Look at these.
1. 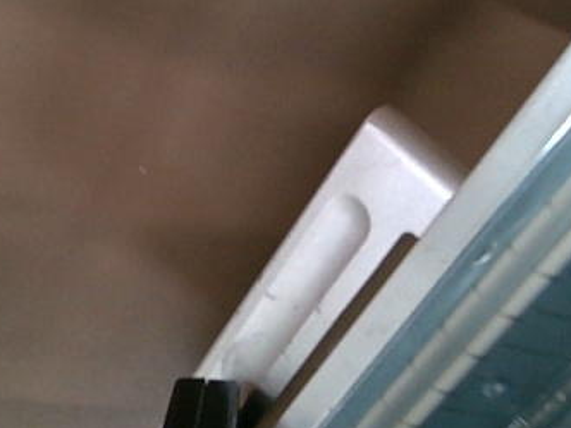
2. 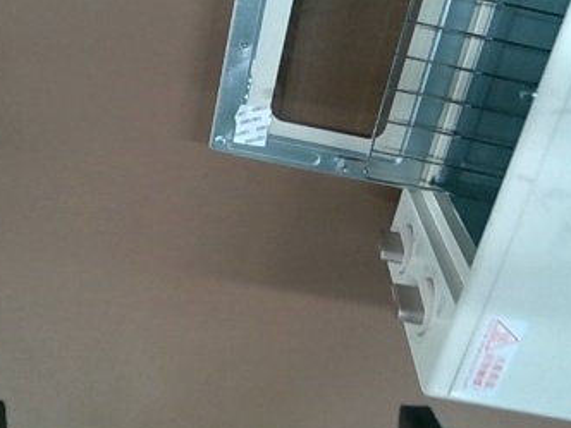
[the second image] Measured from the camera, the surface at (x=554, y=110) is 31.6 cm away.
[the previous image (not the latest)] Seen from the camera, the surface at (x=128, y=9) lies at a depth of 19.8 cm.
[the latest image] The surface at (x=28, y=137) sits 53.1 cm from the camera.
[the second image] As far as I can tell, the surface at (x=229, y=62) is 47.4 cm from the camera.
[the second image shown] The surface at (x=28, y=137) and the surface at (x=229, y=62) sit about 18.6 cm from each other.
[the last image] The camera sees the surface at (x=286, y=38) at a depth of 50.5 cm.
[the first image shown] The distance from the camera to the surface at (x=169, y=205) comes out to 24.7 cm.
